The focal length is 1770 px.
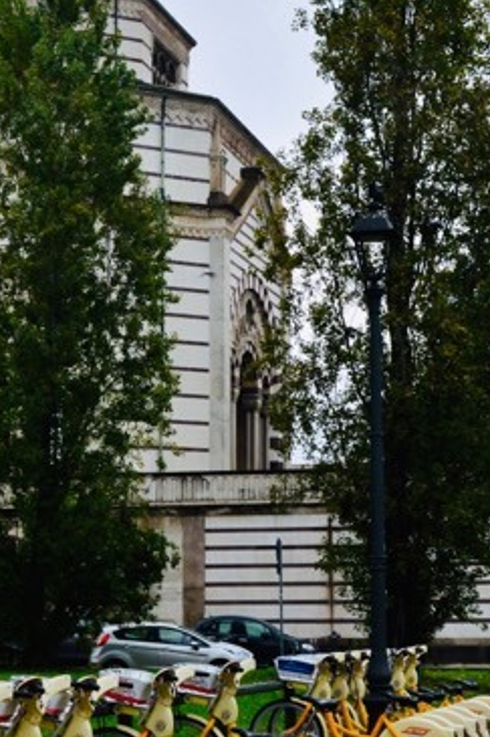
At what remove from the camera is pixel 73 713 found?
1005 cm

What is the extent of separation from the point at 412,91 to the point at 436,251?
252 cm

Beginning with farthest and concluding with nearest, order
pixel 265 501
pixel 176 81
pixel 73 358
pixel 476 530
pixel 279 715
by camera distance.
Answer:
pixel 176 81 → pixel 265 501 → pixel 73 358 → pixel 476 530 → pixel 279 715

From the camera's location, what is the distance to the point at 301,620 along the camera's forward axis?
4384 centimetres

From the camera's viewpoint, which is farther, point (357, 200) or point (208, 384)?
point (208, 384)

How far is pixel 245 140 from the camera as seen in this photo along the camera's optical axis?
2098 inches

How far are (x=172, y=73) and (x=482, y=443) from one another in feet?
106

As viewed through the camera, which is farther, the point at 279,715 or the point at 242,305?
the point at 242,305

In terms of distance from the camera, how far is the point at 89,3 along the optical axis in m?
34.7

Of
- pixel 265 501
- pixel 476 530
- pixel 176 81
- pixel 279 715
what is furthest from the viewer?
pixel 176 81

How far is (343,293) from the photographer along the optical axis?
27605mm

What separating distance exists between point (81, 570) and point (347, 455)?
22.2 ft

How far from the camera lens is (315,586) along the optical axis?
4381cm

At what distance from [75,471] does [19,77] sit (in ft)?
25.1

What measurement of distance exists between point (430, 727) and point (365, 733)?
62cm

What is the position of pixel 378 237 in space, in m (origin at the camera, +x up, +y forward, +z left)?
(1.31, 17.80, -1.33)

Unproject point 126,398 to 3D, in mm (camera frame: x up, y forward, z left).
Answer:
(-562, 32800, 2213)

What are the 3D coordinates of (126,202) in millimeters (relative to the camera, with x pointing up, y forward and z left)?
(3102, 33198, 2235)

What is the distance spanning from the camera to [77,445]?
32480mm

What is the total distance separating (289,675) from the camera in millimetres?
15398

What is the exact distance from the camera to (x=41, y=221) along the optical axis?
3228cm

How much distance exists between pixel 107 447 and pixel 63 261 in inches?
139

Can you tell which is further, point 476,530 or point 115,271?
point 115,271
